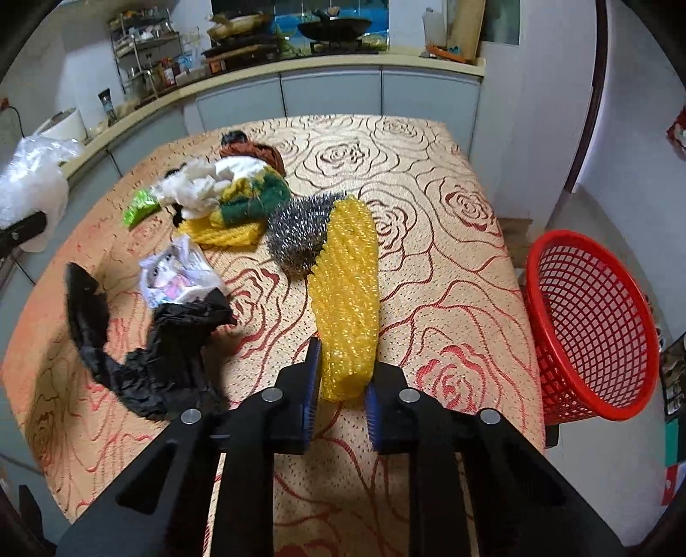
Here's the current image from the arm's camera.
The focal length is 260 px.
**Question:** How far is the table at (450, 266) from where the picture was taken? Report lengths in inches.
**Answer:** 7.1 in

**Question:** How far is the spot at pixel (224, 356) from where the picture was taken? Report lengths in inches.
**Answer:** 5.8 in

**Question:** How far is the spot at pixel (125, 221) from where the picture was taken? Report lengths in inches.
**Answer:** 9.7 in

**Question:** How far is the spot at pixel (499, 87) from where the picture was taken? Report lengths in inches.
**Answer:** 22.7 in

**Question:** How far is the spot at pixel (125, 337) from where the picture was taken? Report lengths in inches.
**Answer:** 6.1 in

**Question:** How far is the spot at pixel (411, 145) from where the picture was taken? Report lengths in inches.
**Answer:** 12.5 in

